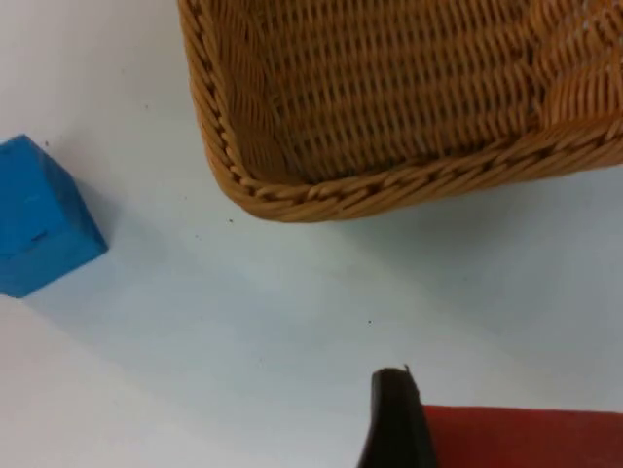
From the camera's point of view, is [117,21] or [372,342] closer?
[372,342]

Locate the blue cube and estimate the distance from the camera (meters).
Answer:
[39,219], 0.252 meters

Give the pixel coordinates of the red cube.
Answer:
(526, 437)

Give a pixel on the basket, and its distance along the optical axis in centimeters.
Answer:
[389, 186], 23.5 centimeters

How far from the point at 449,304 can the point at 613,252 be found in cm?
8.6

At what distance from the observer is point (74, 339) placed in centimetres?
29.0

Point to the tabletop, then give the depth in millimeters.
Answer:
(292, 322), 290 millimeters

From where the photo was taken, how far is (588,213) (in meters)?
0.300

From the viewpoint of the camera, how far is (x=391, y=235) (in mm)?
299

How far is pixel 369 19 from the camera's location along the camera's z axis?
314 millimetres

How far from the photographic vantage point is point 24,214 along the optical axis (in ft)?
0.829

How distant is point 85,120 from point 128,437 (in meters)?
0.163

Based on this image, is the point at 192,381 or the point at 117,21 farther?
the point at 117,21

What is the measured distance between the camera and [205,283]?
11.61 inches

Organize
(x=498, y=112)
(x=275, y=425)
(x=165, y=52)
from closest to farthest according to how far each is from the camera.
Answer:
(x=275, y=425) < (x=498, y=112) < (x=165, y=52)

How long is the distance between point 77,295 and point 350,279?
13.5 centimetres

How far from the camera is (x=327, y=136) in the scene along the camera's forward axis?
30.1 cm

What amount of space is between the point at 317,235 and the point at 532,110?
0.125 m

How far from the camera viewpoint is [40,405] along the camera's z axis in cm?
28.3

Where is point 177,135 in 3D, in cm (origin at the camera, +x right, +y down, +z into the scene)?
(-7.0, -6.1, 31.3)

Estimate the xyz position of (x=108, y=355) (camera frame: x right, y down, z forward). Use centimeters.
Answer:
(-9.7, 5.0, 28.8)
